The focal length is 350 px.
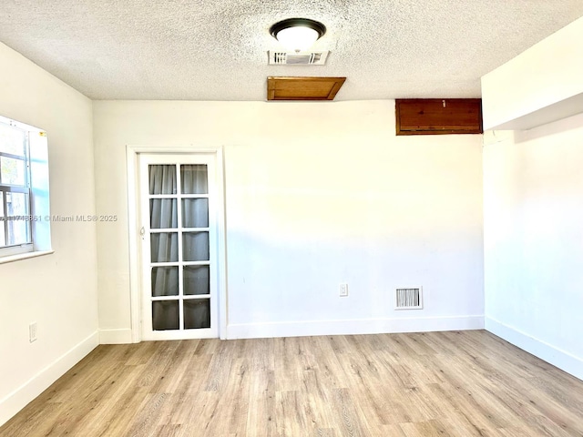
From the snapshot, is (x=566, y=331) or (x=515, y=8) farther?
(x=566, y=331)

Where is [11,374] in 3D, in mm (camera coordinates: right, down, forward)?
(-1805, 1006, 2244)

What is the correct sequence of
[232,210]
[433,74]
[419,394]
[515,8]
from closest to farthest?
[515,8]
[419,394]
[433,74]
[232,210]

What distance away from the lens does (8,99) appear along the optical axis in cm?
226

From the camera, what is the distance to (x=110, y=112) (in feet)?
11.2

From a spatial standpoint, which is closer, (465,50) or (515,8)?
(515,8)

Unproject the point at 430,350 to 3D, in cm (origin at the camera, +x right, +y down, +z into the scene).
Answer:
(126, 119, 316)

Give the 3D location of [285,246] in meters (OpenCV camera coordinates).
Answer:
(-0.06, 0.28, 3.55)

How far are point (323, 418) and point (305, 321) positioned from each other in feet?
4.67

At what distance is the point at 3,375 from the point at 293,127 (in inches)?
117

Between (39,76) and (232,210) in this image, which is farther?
(232,210)

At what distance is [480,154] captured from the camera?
3.67 m

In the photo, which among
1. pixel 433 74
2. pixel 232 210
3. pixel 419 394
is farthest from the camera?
pixel 232 210

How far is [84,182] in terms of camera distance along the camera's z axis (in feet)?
10.5

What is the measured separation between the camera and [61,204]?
9.37ft

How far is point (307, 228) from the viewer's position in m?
3.57

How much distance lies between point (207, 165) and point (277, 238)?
3.40 feet

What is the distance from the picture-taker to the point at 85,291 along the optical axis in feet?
10.5

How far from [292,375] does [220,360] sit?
2.26 ft

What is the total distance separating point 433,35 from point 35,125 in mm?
2834

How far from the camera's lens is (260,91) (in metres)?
3.24

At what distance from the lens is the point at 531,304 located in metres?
3.06

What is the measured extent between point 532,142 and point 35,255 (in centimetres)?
406
